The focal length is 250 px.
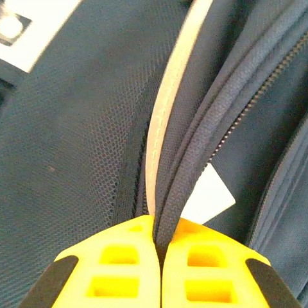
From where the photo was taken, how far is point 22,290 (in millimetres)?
120

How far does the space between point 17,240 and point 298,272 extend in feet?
0.464

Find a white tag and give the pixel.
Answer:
[209,193]

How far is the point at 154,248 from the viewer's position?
0.068m

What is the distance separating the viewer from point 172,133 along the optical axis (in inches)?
3.13

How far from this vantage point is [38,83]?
143 mm

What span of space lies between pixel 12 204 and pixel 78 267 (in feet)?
0.296

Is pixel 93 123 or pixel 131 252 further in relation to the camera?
pixel 93 123

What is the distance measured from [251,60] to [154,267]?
0.190ft

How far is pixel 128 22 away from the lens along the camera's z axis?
14.7 centimetres

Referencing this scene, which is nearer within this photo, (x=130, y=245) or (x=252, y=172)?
(x=130, y=245)

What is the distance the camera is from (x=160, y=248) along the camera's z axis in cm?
7.3

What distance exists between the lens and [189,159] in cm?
6.9

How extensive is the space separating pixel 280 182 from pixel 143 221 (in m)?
0.075

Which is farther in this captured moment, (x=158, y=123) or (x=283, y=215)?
(x=283, y=215)

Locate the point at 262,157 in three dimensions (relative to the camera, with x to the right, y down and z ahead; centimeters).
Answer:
(5.5, 0.2, 12.5)

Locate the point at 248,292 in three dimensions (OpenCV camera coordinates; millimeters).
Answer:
(19, 29, 51)

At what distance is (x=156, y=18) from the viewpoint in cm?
14.5
